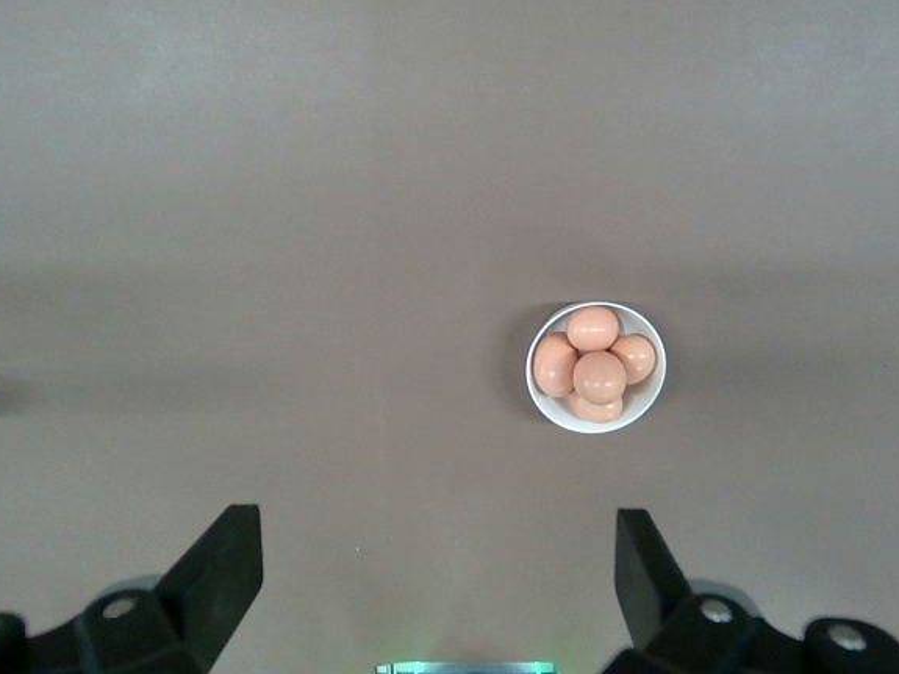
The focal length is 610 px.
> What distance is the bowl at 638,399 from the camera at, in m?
0.526 meters
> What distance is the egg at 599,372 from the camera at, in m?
0.497 meters
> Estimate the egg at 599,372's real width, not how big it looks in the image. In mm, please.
43 millimeters
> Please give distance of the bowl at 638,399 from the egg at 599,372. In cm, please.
5.6 centimeters
